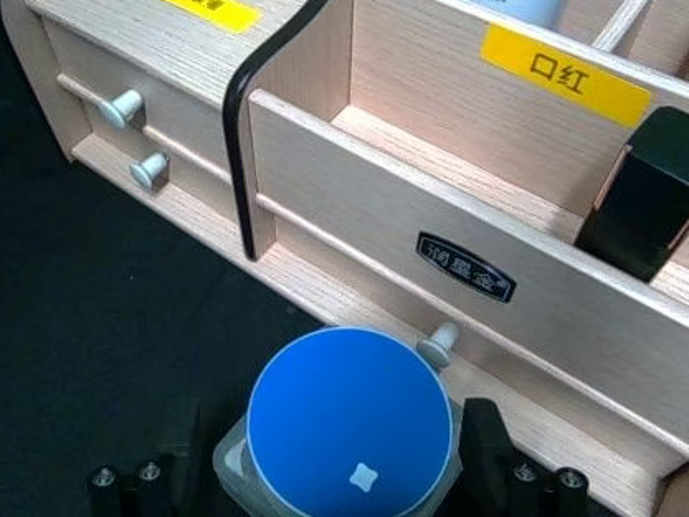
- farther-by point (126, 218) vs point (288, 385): 9.7 cm
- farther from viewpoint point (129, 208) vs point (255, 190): point (129, 208)
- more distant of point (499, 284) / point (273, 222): point (273, 222)
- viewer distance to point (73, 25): 22.1 cm
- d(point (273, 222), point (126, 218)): 7.2 cm
